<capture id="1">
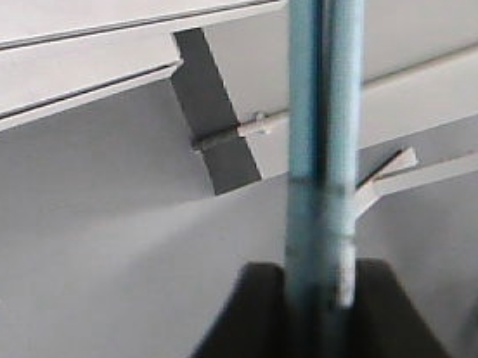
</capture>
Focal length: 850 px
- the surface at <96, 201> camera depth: 1.50 m
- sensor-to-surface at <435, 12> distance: 1.44 m
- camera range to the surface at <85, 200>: 1.48 m
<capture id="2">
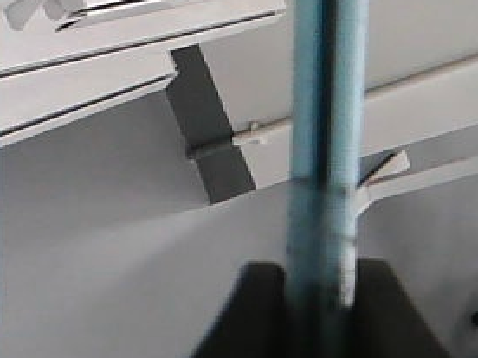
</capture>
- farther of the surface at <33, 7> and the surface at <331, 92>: the surface at <33, 7>
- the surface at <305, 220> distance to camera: 0.12 m
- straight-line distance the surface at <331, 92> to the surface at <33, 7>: 0.42 m
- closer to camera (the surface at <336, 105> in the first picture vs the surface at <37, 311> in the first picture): the surface at <336, 105> in the first picture
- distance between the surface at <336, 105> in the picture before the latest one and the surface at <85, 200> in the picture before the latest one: 1.41 m
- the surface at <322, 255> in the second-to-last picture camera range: 0.10 m
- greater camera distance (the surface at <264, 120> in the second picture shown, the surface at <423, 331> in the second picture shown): the surface at <264, 120> in the second picture shown
